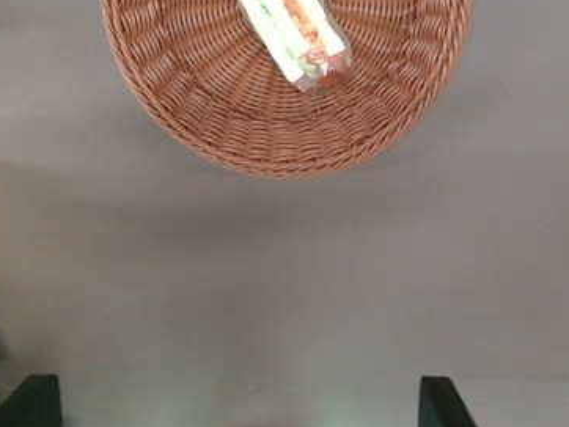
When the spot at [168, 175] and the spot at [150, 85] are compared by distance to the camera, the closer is the spot at [150, 85].
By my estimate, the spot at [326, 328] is 66.1 cm from the camera.
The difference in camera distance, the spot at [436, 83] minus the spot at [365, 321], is -16.2 cm.
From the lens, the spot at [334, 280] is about 63.6 cm away.
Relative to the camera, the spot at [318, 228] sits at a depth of 61.3 cm.
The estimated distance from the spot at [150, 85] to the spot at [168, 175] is 11.0 cm.
